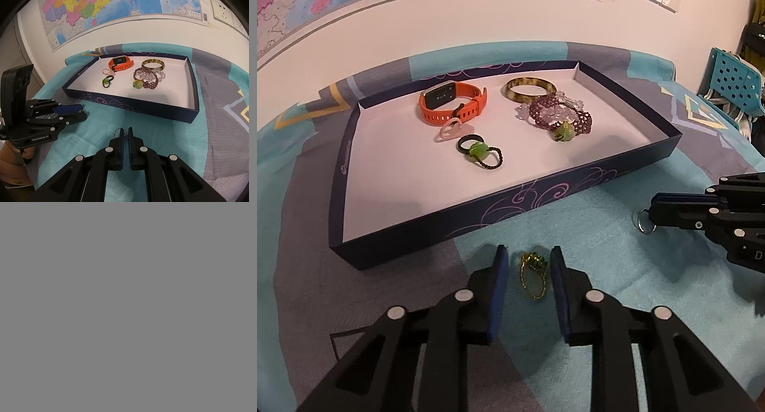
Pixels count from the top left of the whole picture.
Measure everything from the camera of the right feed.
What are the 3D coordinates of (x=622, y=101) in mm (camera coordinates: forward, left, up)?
(227, -133, 126)

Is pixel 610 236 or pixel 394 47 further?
pixel 394 47

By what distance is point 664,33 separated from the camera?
0.33 meters

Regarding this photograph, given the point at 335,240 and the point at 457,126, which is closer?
the point at 335,240

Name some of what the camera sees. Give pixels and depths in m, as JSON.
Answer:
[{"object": "teal cloth", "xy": [600, 216], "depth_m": 0.148}, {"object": "dark tray", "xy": [563, 187], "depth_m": 0.143}]

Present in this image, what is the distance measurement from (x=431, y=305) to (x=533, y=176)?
0.11 metres

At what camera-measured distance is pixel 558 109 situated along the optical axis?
0.684 ft

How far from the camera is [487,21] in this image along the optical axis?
24.6 centimetres

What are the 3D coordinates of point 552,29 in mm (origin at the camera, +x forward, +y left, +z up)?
(286, -64, 292)

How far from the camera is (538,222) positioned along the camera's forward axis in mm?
145

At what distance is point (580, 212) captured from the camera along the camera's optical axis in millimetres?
150

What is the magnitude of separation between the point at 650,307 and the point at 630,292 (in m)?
0.02

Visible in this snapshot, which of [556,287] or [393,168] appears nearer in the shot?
[556,287]

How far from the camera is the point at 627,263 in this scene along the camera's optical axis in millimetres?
127

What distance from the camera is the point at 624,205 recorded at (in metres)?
0.15

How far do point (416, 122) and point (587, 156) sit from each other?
0.17m

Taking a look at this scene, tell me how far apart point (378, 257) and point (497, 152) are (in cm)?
12.0

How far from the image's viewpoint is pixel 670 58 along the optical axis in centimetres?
40.2
